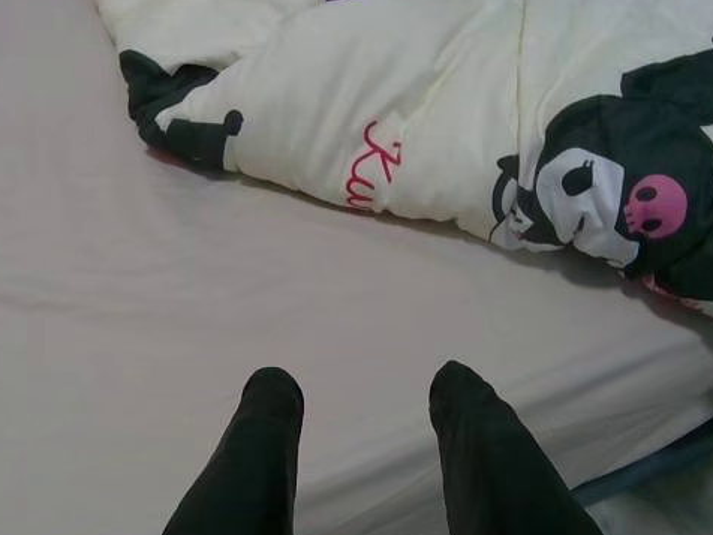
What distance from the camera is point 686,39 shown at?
41.9cm

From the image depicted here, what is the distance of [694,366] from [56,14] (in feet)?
2.264

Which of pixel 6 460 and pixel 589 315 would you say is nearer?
pixel 6 460

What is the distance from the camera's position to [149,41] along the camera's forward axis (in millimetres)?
519

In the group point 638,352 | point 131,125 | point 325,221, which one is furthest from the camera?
point 131,125

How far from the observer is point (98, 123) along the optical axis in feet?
1.758

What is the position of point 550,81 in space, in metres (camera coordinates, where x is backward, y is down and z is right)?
(-0.421, -0.123, 0.129)

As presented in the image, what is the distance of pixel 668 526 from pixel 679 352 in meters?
0.495

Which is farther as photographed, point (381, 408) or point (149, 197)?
point (149, 197)

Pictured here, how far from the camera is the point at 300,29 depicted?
1.480 ft

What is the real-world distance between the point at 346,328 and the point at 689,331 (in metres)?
0.232

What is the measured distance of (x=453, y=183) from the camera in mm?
427

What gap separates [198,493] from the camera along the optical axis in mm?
72

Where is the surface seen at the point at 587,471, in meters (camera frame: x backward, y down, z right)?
(-0.488, 0.162, 0.183)

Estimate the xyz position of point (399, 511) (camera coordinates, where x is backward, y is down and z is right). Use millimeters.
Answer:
(-402, 162, 29)

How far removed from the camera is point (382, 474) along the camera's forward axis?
37.5 centimetres

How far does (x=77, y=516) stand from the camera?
1.104ft

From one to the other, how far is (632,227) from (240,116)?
0.275 meters

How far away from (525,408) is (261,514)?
0.356 meters

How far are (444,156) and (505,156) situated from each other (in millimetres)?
41

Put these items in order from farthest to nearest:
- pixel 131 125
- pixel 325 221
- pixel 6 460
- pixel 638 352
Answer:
pixel 131 125 → pixel 325 221 → pixel 638 352 → pixel 6 460

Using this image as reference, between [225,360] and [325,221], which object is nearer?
[225,360]

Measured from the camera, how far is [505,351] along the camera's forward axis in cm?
41.1
